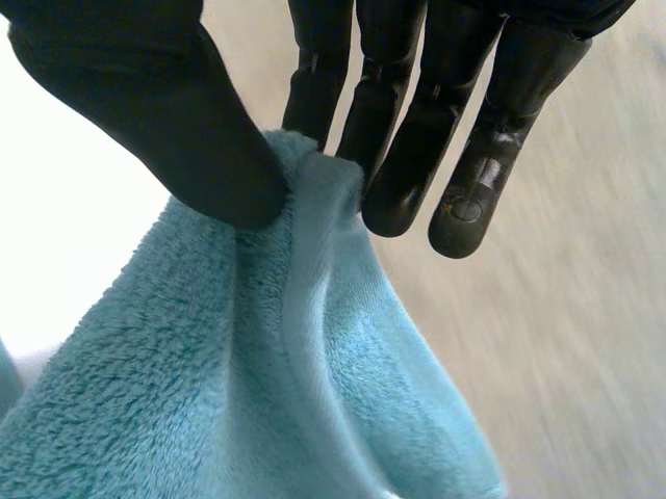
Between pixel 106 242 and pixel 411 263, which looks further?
pixel 411 263

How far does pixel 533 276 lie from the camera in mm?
538

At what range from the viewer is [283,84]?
59.4cm

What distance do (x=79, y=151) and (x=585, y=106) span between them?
59.0cm

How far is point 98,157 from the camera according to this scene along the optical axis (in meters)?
0.438

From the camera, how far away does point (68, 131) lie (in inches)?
16.77

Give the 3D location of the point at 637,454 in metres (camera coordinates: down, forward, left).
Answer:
(0.272, 0.530, -0.401)

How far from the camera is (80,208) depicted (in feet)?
1.428

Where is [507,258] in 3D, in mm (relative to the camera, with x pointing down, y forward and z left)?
(16, 544, -237)

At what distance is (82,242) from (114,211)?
47 mm

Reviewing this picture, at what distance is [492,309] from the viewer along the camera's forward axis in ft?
1.823

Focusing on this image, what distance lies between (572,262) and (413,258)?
0.202 metres

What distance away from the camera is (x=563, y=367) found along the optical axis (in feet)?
1.775

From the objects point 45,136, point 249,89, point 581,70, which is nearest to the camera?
point 45,136

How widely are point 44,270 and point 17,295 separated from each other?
0.036m

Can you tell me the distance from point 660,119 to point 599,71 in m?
0.090

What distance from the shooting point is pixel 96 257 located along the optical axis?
44.1 centimetres

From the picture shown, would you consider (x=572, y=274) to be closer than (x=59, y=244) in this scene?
No

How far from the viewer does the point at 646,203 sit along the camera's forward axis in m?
0.497

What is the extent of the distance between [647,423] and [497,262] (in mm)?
278

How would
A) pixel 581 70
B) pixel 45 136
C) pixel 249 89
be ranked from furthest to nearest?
pixel 249 89 > pixel 581 70 > pixel 45 136

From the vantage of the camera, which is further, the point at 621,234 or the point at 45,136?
the point at 621,234

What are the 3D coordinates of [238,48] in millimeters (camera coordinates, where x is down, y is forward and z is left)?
(-294, 604, 134)
